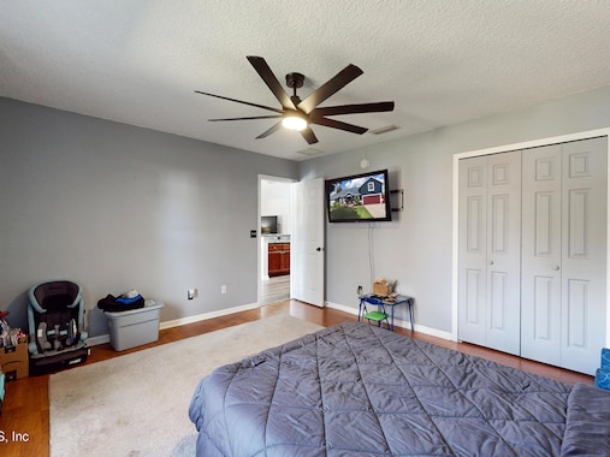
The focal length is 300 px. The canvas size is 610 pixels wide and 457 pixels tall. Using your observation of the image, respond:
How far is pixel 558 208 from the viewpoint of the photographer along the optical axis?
9.56 ft

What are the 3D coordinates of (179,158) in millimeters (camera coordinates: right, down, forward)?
(-1679, -938, 3977)

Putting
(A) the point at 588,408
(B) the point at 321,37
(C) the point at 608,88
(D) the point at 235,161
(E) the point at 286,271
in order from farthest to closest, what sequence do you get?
(E) the point at 286,271
(D) the point at 235,161
(C) the point at 608,88
(B) the point at 321,37
(A) the point at 588,408

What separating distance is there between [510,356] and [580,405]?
223 centimetres

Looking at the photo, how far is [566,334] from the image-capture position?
2.88 m

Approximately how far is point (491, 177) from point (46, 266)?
188 inches

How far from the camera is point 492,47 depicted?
6.84 feet

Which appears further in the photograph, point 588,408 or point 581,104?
point 581,104

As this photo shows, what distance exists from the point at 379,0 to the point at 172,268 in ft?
11.8

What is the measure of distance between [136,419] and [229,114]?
2.83 meters

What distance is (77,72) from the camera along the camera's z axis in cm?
237

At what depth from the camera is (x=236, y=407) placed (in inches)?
52.2

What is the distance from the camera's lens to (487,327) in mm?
3353

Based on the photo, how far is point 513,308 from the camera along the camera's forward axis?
3185 millimetres

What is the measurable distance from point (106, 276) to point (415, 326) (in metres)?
3.81

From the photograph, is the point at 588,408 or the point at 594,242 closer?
the point at 588,408

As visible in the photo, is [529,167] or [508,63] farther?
[529,167]

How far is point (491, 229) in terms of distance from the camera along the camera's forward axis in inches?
131

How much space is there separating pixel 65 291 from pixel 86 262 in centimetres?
37

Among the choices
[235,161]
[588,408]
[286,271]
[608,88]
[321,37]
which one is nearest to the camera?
[588,408]

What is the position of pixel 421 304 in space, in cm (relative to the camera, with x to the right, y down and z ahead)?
(148, 97, 389)

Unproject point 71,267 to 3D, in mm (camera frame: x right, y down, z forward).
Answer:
(-2511, 420, 3166)

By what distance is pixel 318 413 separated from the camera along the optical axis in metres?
1.27
